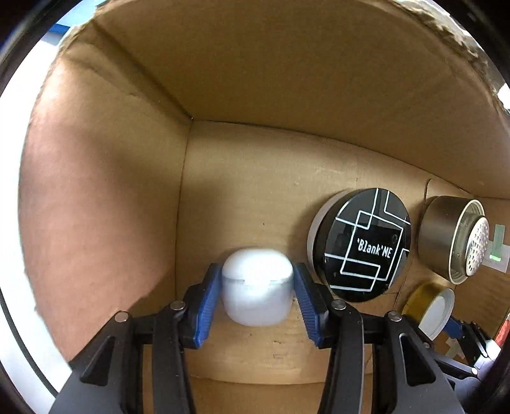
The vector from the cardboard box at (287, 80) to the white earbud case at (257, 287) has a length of 10.3 centimeters.
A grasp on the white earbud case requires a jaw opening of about 4.2 centimeters.
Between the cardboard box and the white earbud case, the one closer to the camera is the cardboard box.
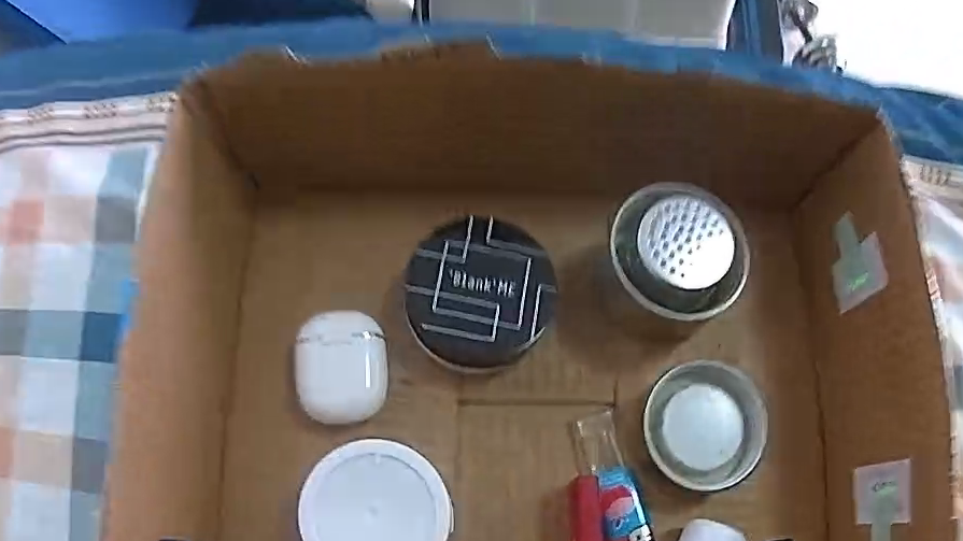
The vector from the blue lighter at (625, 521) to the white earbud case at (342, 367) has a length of 15.2 centimeters.
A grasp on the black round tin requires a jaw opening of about 7.3 centimeters.
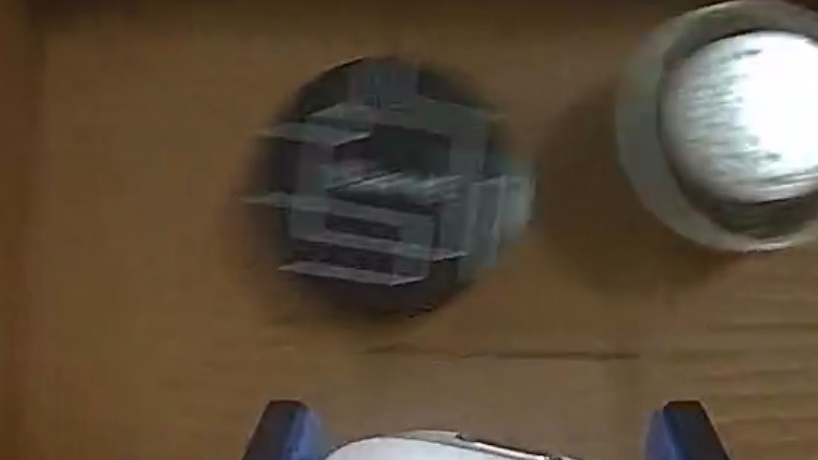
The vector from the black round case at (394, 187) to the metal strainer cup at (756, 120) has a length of 10.0 centimeters.
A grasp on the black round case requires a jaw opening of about 7.3 centimeters.
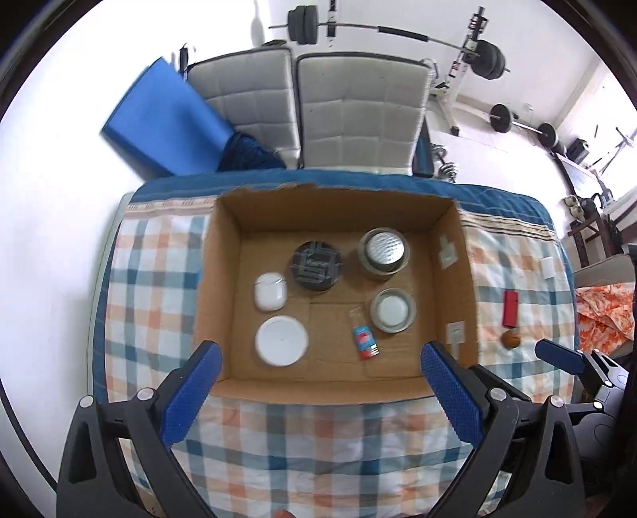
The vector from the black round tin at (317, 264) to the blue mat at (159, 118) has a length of 60.3 centimeters.
